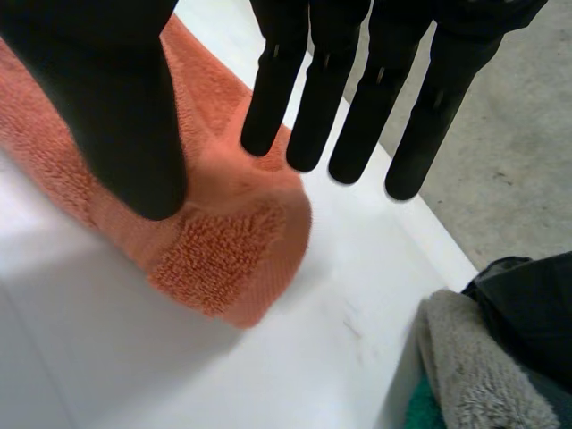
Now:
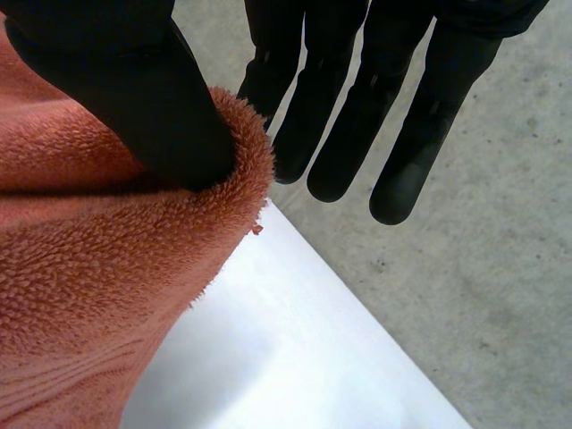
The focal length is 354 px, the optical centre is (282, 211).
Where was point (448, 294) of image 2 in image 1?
[468, 117]
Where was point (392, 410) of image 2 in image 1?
[374, 210]
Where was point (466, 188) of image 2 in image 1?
out of view
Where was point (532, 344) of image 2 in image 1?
[556, 172]
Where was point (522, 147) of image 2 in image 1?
out of view
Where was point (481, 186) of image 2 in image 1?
out of view
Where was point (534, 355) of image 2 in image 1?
[556, 184]
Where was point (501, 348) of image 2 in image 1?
[519, 177]
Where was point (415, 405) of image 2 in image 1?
[404, 218]
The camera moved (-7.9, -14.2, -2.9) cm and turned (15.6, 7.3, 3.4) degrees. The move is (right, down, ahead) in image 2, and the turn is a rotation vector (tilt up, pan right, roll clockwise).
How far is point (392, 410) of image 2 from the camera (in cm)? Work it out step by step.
Same point in image 1: (374, 210)
Lens distortion: small
Without the rotation = (374, 210) rotated by (-15.6, -7.3, -3.4) degrees = (332, 303)
Shift in y = 303 - 410 = -107 px
Pixels from centre = 303 - 211 = 92 px
Depth = (focal length * move down - pixels from centre * move ahead) / shift = (354 * (-14.2) - 92 * (-2.9)) / (-107) = (-5026.8 - (-266.8)) / (-107) = -4760 / (-107) = 44.5 cm
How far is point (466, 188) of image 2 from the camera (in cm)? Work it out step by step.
Same point in image 1: out of view, so can't triangulate
Depth ~ 57.4 cm
